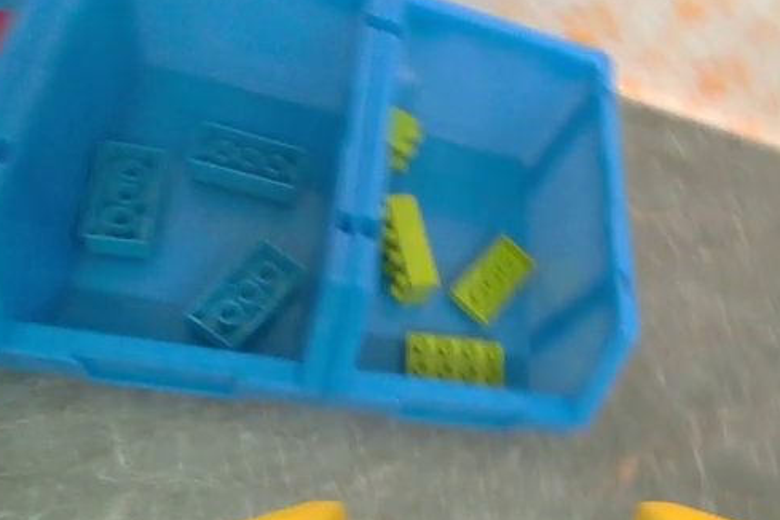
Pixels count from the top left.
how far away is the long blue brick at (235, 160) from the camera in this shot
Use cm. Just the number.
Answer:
38.6
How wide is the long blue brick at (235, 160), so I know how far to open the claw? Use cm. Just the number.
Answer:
3.8
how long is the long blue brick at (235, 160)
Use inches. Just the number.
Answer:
2.6
